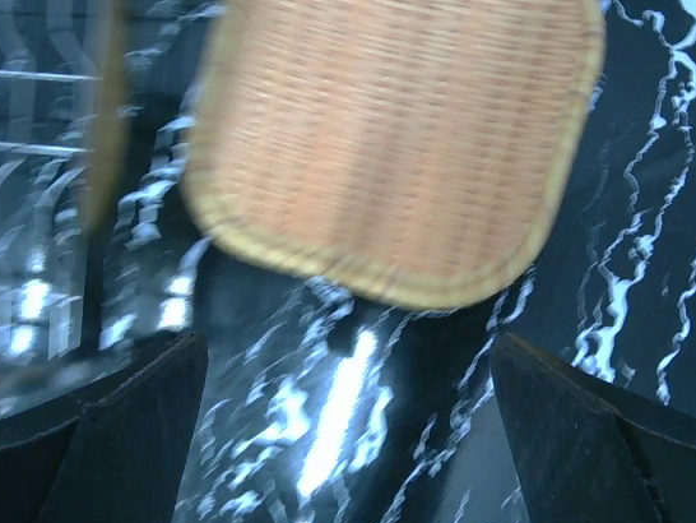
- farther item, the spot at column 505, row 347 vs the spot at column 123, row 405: the spot at column 505, row 347
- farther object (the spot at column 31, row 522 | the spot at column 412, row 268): the spot at column 412, row 268
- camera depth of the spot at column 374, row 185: 27cm
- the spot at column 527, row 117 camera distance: 26cm
